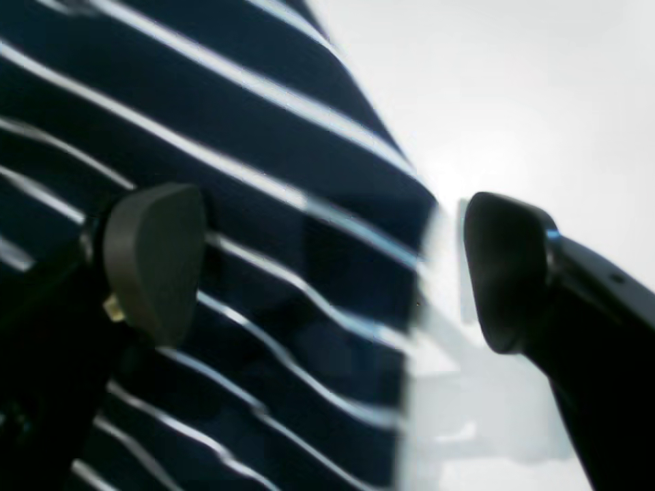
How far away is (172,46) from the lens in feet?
0.421

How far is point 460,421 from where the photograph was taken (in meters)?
0.134

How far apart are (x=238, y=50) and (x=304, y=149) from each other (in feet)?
0.132

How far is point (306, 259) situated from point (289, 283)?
0.036 feet

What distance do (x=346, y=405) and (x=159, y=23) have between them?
153 millimetres

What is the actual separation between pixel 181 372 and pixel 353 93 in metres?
0.123

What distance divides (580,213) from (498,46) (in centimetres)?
6.0

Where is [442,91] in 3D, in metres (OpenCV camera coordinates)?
(0.039, -0.052, 0.125)

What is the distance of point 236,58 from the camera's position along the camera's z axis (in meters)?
0.127

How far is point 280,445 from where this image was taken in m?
0.151

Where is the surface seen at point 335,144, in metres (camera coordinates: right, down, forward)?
(0.003, -0.035, 0.128)

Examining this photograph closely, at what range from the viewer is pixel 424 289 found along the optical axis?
132 mm

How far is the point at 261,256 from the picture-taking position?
0.135 metres

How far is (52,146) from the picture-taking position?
0.387 feet

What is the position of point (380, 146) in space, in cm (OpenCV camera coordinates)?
(1.8, -3.4, 12.6)

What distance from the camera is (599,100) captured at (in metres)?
0.115

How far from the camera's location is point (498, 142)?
12.2 cm

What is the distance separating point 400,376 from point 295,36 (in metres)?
0.124
